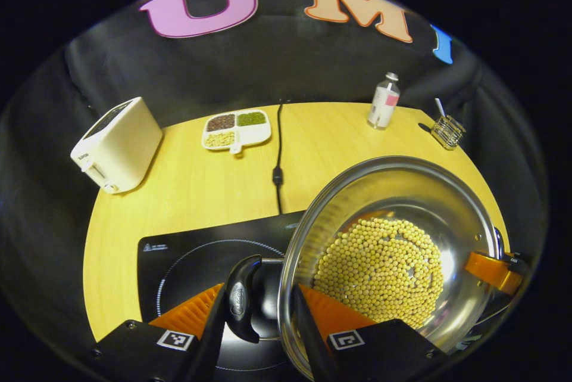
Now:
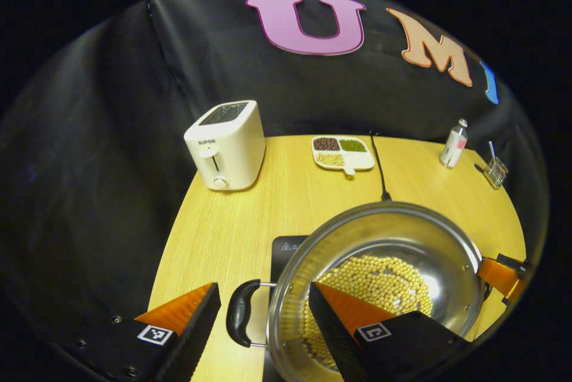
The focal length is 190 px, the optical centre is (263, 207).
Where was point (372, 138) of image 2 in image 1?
[281, 106]
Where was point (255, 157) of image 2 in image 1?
[140, 155]
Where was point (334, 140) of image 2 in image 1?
[231, 117]
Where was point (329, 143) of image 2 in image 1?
[224, 121]
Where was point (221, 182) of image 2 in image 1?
[110, 187]
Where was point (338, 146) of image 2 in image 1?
[234, 123]
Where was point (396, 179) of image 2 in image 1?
[298, 149]
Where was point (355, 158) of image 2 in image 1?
[250, 133]
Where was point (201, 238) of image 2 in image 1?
[105, 242]
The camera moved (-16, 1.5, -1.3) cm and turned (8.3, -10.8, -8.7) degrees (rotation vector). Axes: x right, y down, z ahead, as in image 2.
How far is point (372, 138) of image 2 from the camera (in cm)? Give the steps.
Match in image 1: (281, 106)
Lens distortion: too large to triangulate
Depth ≈ 47.9 cm
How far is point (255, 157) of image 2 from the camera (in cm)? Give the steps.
Match in image 1: (140, 155)
Lens distortion: too large to triangulate
Depth ≈ 39.5 cm
